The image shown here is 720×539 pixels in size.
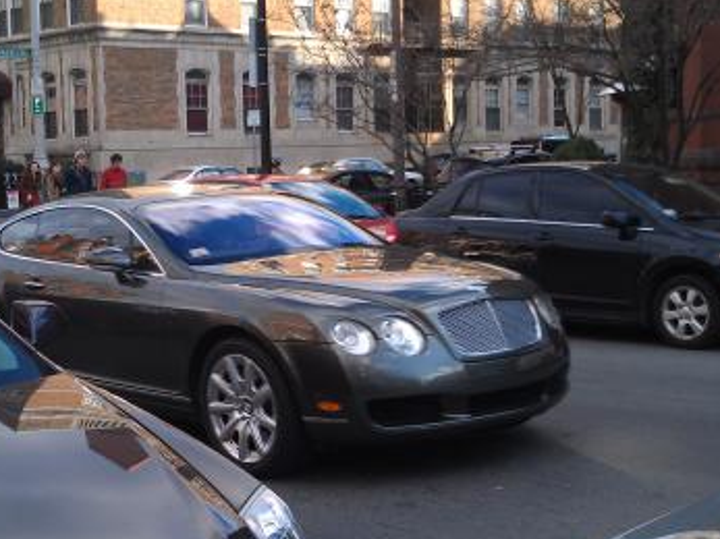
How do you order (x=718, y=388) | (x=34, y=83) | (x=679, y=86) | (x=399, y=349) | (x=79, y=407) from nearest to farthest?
(x=79, y=407) < (x=399, y=349) < (x=718, y=388) < (x=679, y=86) < (x=34, y=83)

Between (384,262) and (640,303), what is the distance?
4336mm

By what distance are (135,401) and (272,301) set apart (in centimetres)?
144

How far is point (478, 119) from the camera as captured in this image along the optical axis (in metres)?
51.9

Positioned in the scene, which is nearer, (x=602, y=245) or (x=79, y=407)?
(x=79, y=407)

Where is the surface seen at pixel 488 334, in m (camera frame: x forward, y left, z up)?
(6.52, -0.69, -0.35)

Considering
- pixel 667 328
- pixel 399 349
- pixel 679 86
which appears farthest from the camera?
pixel 679 86

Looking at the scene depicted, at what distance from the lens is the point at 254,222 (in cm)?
767

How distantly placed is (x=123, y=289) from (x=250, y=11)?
38019mm

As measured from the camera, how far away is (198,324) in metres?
6.81

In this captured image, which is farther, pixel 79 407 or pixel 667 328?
pixel 667 328

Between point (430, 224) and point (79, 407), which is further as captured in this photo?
point (430, 224)

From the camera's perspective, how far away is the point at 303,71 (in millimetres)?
46035

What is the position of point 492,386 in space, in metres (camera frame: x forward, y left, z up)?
(6.39, -0.70, -0.62)

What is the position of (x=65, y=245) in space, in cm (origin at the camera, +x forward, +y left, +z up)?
(795, 198, 16)

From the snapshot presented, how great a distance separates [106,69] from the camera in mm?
40313

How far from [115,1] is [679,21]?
27.9 metres

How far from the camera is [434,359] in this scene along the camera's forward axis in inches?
245

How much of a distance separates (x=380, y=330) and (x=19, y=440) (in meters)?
3.33

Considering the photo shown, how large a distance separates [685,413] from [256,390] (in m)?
3.05

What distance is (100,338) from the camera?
7.41 m

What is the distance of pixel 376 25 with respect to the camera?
3085 centimetres

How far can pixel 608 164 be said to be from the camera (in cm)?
1159
